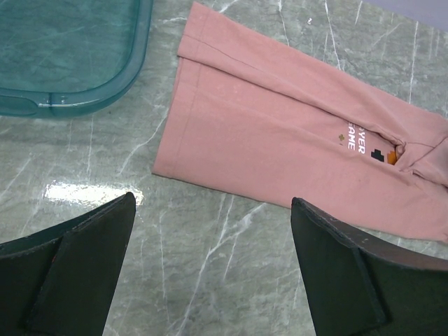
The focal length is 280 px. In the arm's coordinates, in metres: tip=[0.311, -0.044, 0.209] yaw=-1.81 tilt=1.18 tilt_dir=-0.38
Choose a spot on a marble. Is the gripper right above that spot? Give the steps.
Marble: pixel (211, 266)
Going straight down, the gripper lands at: (165, 225)
Error right in the picture ≈ 0.058 m
Error up in the picture ≈ -0.048 m
Picture right, in the arm's axes = (cos(yaw), sin(yaw)) = (cos(-1.81), sin(-1.81)) = (-0.237, -0.972)
Picture up, in the arm's axes = (-sin(yaw), cos(yaw)) = (0.972, -0.237)
Move = error right × picture right + error up × picture up = 0.058 × (-0.237, -0.972) + (-0.048) × (0.972, -0.237) = (-0.060, -0.045) m
New position = tip + move = (0.311, -0.044) + (-0.060, -0.045) = (0.251, -0.089) m
Distance to move = √((-0.060)² + (-0.045)²) = 0.075 m
Lined up (within 0.02 m)? 0.075 ≥ 0.02, so no
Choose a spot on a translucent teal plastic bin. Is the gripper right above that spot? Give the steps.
Translucent teal plastic bin: pixel (72, 54)
Going straight down, the gripper lands at: (165, 225)
Error right in the picture ≈ -0.130 m
Error up in the picture ≈ 0.202 m
Picture right, in the arm's axes = (cos(yaw), sin(yaw)) = (cos(-1.81), sin(-1.81)) = (-0.237, -0.972)
Picture up, in the arm's axes = (-sin(yaw), cos(yaw)) = (0.972, -0.237)
Move = error right × picture right + error up × picture up = -0.130 × (-0.237, -0.972) + 0.202 × (0.972, -0.237) = (0.227, 0.078) m
New position = tip + move = (0.311, -0.044) + (0.227, 0.078) = (0.538, 0.034) m
Distance to move = √(0.227² + 0.078²) = 0.240 m
Lined up (within 0.02 m)? 0.240 ≥ 0.02, so no
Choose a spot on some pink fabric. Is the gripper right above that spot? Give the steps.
Pink fabric: pixel (268, 122)
Going straight down, the gripper lands at: (165, 225)
Error right in the picture ≈ 0.137 m
Error up in the picture ≈ 0.151 m
Picture right, in the arm's axes = (cos(yaw), sin(yaw)) = (cos(-1.81), sin(-1.81)) = (-0.237, -0.972)
Picture up, in the arm's axes = (-sin(yaw), cos(yaw)) = (0.972, -0.237)
Move = error right × picture right + error up × picture up = 0.137 × (-0.237, -0.972) + 0.151 × (0.972, -0.237) = (0.114, -0.169) m
New position = tip + move = (0.311, -0.044) + (0.114, -0.169) = (0.425, -0.213) m
Distance to move = √(0.114² + (-0.169)²) = 0.204 m
Lined up (within 0.02 m)? 0.204 ≥ 0.02, so no
